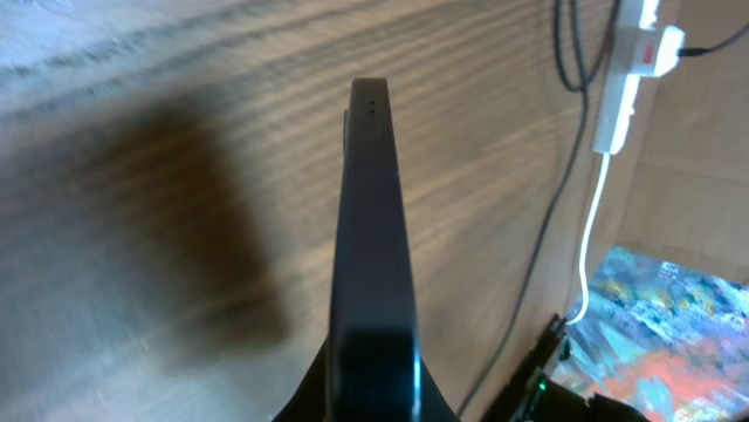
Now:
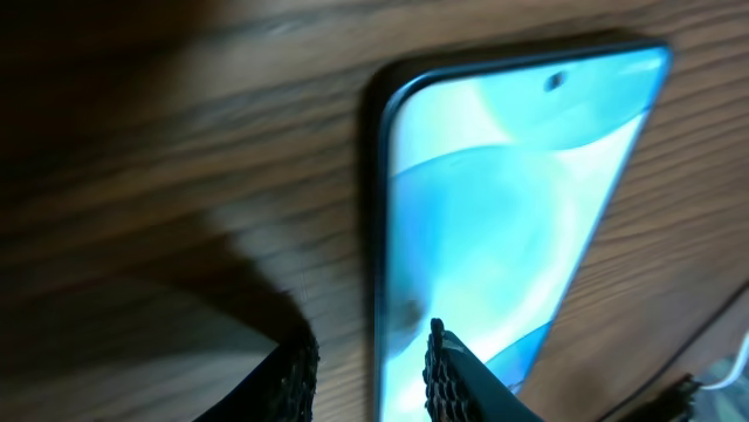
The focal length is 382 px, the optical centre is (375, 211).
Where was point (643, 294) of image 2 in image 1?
[432, 261]
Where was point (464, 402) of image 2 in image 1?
on the gripper
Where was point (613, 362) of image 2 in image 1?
[455, 325]
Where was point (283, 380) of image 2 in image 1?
on the gripper
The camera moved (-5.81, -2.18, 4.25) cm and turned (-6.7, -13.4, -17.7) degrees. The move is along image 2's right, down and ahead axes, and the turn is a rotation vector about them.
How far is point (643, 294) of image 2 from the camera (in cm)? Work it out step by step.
Match in image 1: (432, 261)
Lens distortion: small
With the camera's turn undone = (432, 261) rotated by (6.7, 13.4, 17.7) degrees = (513, 248)
Shift in x = 513 − 643 = -130 px
Pixels from centre = 513 − 375 = 138 px
Depth = (focal length × move right − pixels from centre × move ahead) / shift = (382 × (-5.81) − 138 × 4.25) / (-130) = (-2219.42 − 586.5) / (-130) = -2805.92 / (-130) = 21.6 cm
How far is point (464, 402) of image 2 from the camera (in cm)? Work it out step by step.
Match in image 1: it moves with the camera, so can't triangulate
Depth by eye ≈ 6.6 cm
